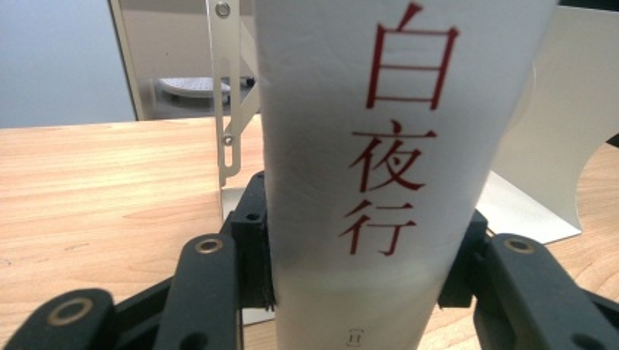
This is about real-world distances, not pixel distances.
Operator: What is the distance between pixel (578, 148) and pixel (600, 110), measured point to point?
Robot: 3.5 cm.
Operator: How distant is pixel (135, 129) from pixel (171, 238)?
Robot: 19.4 cm.
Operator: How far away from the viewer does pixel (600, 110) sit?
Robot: 25.7 cm.
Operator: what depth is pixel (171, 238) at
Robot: 23.5 cm.
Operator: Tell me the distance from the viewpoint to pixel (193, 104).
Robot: 179.3 cm.
